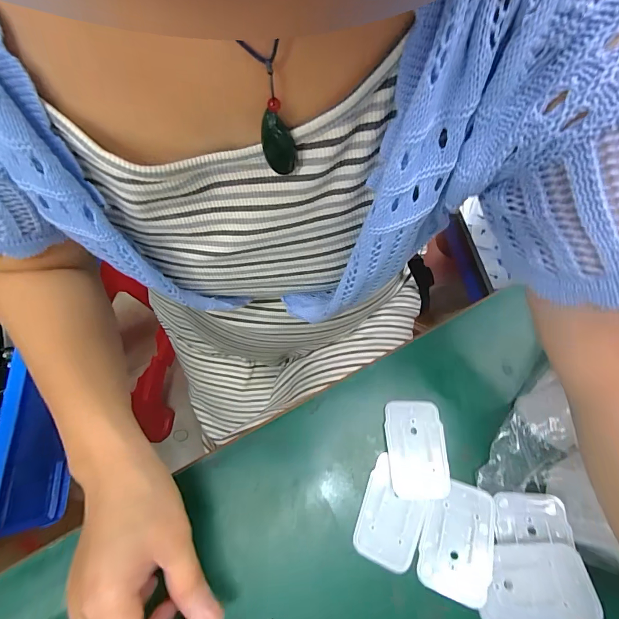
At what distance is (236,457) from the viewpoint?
0.270m

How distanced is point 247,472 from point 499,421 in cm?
20.7

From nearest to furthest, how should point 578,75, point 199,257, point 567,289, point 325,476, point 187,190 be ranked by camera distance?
point 578,75 < point 567,289 < point 187,190 < point 199,257 < point 325,476

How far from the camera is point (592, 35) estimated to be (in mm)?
120

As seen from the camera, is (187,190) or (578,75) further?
(187,190)

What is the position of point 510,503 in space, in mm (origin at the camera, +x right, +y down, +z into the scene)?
(144, 138, 244)

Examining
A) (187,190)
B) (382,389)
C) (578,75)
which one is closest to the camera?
(578,75)

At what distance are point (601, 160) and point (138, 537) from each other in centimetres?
28.6

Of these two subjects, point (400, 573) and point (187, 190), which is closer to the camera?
point (187, 190)

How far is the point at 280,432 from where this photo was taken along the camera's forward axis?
280 mm

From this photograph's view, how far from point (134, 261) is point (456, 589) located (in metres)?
0.301

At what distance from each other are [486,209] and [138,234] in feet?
0.706

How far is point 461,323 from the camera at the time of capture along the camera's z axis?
0.332 meters

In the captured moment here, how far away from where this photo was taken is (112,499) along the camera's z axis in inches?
7.82

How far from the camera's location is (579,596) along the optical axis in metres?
0.210

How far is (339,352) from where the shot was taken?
1.306ft

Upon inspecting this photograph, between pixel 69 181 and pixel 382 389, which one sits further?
pixel 382 389

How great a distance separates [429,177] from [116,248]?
0.585 feet

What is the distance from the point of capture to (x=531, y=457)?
0.825 ft

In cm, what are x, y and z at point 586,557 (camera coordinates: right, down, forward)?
(17.5, 15.7, 21.6)

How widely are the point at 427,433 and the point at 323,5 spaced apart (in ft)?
0.888

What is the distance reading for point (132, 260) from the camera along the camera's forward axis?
8.22 inches

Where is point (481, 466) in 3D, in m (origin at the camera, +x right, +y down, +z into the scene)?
(0.131, 0.120, 0.260)
